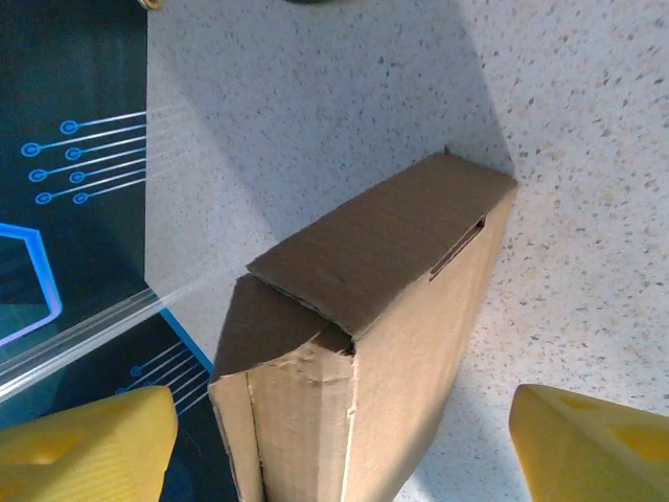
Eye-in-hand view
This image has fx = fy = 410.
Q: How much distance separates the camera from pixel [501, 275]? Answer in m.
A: Approximately 0.269 m
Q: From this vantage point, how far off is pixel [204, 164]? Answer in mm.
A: Approximately 446 mm
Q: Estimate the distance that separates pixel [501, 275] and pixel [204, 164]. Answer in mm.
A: Approximately 328 mm
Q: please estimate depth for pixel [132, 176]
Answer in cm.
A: Approximately 54.0 cm
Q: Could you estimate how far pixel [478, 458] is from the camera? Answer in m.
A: Approximately 0.364 m
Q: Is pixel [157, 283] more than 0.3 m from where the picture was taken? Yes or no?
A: Yes
